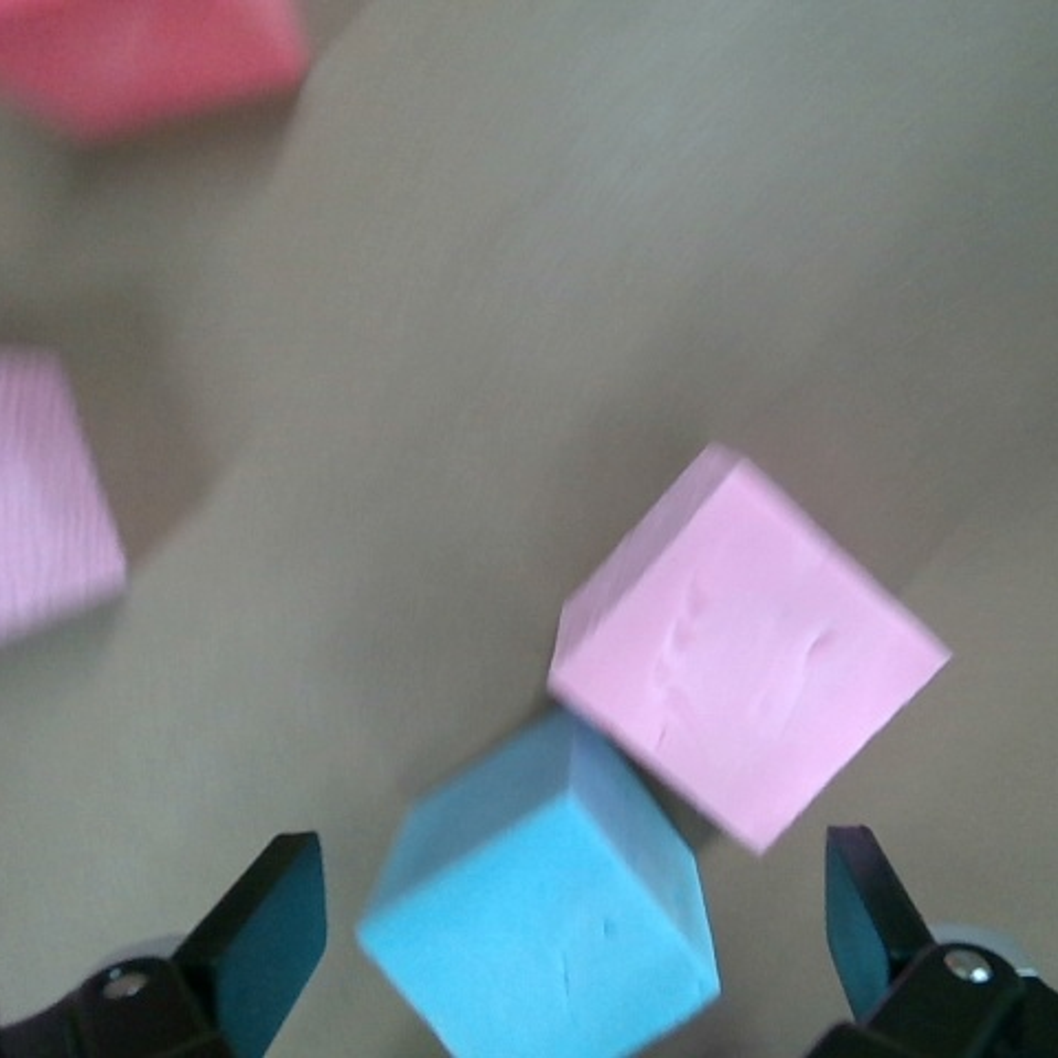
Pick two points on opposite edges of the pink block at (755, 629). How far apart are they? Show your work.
Actual span ≈ 6.3 cm
Endpoints: (635, 757), (837, 544)
Apparent span = √((837 - 635)² + (757 - 544)²) = 294 px
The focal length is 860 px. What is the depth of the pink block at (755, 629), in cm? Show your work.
Distance from the camera = focal length · actual span / apparent span = 860 · 6.3 / 294 = 18.4 cm
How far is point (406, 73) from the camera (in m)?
0.212
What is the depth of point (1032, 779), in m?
0.250
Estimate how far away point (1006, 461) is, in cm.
23.4
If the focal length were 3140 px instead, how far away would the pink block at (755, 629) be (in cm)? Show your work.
Distance from the camera = focal length · actual span / apparent span = 3140 · 6.3 / 294 = 67.3 cm
